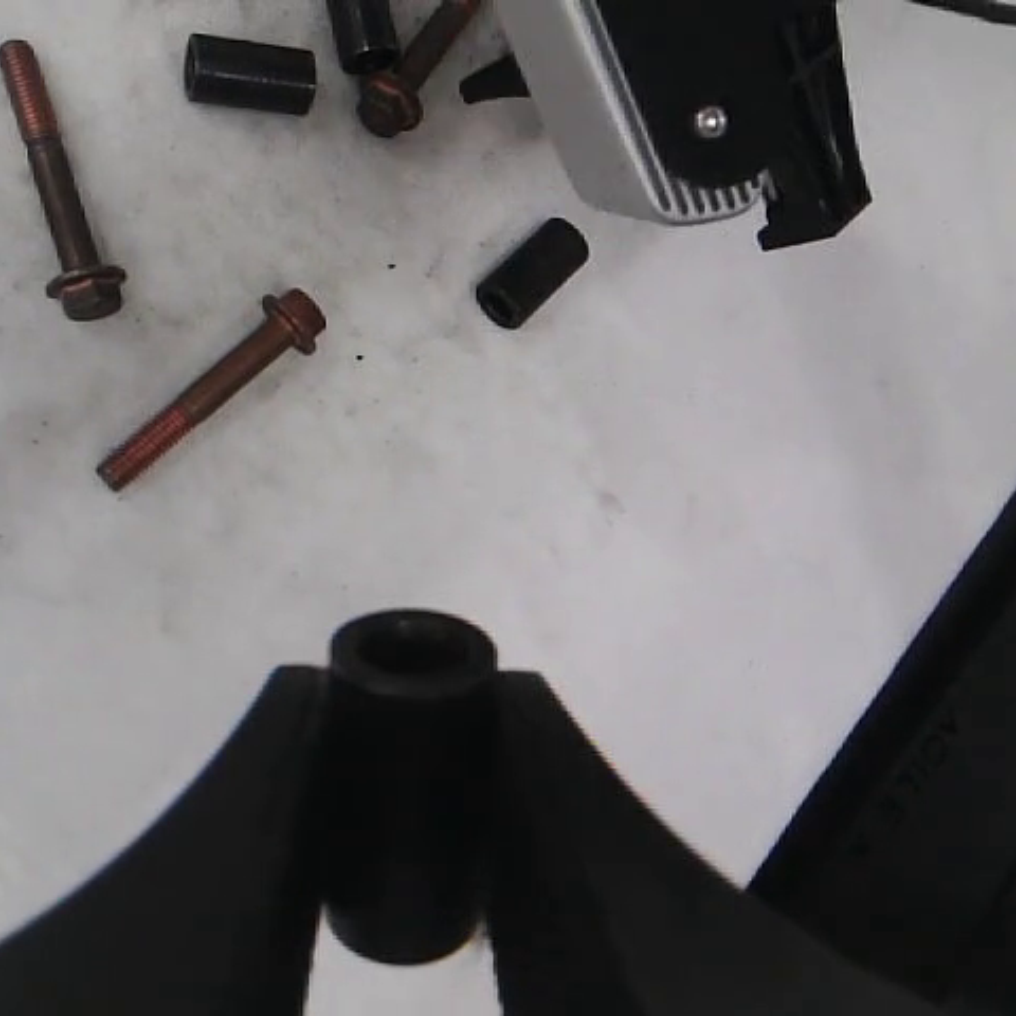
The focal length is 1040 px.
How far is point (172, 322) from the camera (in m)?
0.287
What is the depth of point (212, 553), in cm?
28.5
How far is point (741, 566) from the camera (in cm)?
34.4
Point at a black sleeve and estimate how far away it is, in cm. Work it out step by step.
Position in the image: (411, 788)
Edges: (395, 964), (417, 609)
Apparent size = √((417 - 395)² + (964 - 609)²) = 356 px
Physical size ≈ 3.7 cm
Distance = focal length × physical size / apparent size = 1040 × 3.7 / 356 = 10.8 cm
